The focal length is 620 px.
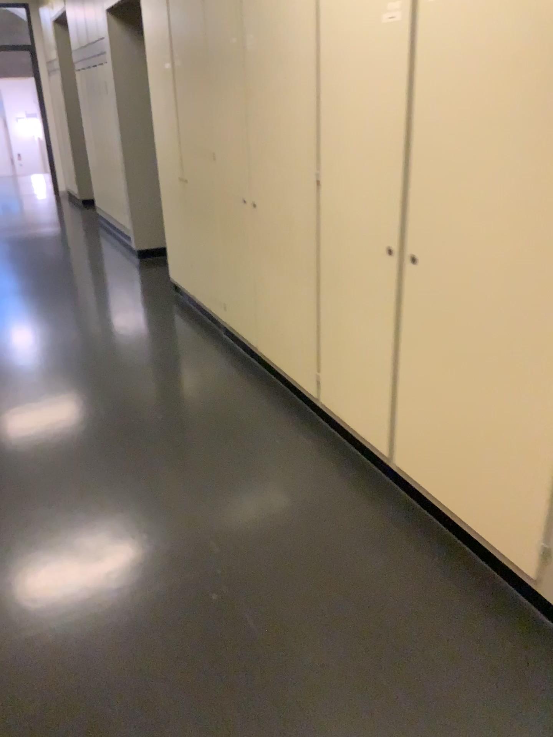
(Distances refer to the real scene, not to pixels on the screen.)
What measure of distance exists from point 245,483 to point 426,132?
4.86 feet

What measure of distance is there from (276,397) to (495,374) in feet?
5.24

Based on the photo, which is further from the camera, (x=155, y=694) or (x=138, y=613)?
(x=138, y=613)

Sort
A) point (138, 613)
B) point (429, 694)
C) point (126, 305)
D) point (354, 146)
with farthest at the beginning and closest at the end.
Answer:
point (126, 305) > point (354, 146) > point (138, 613) > point (429, 694)

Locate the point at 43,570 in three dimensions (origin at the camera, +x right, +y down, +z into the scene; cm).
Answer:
(-78, 71, 209)

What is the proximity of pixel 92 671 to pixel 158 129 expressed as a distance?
3.68 meters

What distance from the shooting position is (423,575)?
201 centimetres

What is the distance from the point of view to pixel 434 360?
6.57ft

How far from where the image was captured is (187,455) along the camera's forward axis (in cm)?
273

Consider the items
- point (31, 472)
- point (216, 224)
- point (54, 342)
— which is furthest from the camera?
point (54, 342)

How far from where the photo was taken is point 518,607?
186 centimetres

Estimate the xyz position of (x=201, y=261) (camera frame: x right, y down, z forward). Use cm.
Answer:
(-49, -65, 411)

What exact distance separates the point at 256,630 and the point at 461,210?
1.36m

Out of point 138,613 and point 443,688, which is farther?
point 138,613

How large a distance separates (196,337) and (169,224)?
1087 millimetres

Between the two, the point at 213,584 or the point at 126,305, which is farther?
the point at 126,305

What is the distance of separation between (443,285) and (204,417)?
152 cm

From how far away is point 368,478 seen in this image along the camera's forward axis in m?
2.52

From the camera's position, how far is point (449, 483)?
6.78 feet

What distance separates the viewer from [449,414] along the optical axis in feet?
6.53

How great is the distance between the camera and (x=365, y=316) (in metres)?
2.35

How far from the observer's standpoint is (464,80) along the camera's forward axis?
5.41ft

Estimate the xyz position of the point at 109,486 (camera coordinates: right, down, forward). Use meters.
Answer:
(-0.68, 0.52, 2.53)
